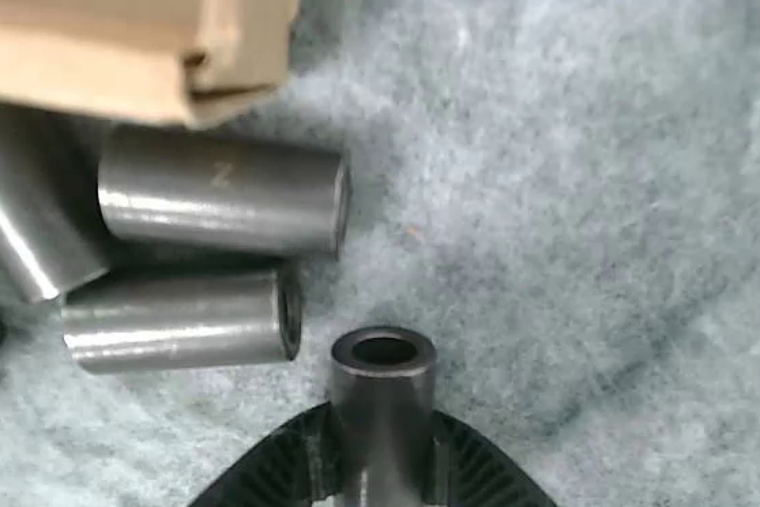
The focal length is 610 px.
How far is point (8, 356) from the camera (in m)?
0.115
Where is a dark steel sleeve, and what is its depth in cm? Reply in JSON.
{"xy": [384, 408], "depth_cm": 10.0}
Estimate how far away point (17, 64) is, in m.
0.058
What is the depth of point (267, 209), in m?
0.089
